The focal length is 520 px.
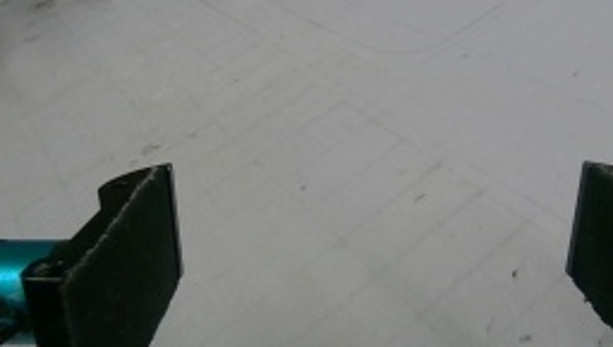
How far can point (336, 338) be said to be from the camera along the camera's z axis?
0.489ft

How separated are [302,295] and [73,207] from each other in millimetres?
117

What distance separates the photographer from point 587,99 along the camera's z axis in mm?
190

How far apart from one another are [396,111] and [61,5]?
297 millimetres

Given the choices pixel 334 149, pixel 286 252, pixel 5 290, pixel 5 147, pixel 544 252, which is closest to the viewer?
pixel 5 290

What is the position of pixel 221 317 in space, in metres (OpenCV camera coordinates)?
(-0.027, 0.045, 0.165)

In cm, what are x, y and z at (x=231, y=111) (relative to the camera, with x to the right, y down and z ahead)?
(-3.5, -2.9, 24.2)

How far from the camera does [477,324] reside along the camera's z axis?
14.1 cm

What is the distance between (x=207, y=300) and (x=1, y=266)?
0.337ft

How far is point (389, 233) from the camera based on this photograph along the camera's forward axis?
0.170m

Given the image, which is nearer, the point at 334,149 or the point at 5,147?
the point at 334,149

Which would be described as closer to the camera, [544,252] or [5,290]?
[5,290]

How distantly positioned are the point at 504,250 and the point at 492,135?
0.052 m

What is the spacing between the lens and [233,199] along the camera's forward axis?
200mm

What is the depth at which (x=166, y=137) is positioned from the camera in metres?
0.241

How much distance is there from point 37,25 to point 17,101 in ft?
0.340

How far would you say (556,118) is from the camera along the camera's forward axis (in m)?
0.187

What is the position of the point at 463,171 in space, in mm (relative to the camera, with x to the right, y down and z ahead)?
(55, -1, 181)

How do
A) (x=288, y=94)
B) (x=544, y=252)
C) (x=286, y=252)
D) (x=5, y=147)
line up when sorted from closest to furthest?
(x=544, y=252) < (x=286, y=252) < (x=288, y=94) < (x=5, y=147)

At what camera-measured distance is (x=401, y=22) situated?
0.260m

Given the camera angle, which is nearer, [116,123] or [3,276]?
[3,276]

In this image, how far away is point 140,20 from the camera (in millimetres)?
339

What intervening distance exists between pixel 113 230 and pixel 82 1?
365mm
